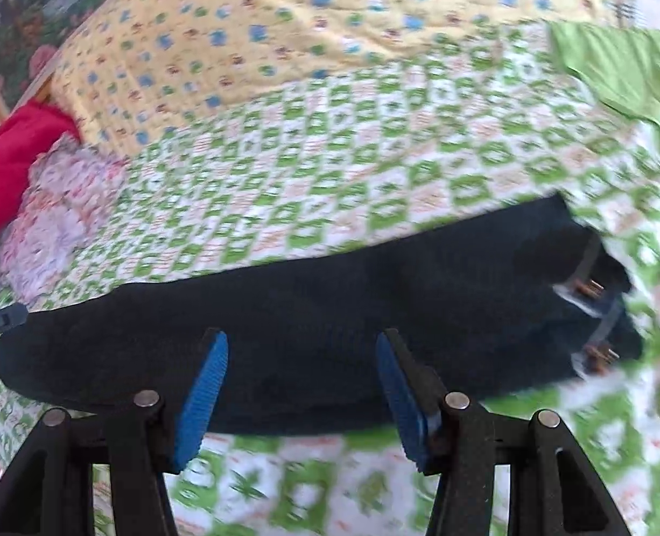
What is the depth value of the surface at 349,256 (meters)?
0.262
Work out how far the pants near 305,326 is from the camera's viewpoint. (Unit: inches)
9.1
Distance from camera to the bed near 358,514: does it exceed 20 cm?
no
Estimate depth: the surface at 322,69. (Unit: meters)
0.513
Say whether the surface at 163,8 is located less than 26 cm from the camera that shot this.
no
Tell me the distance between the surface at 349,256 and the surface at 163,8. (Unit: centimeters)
61.3
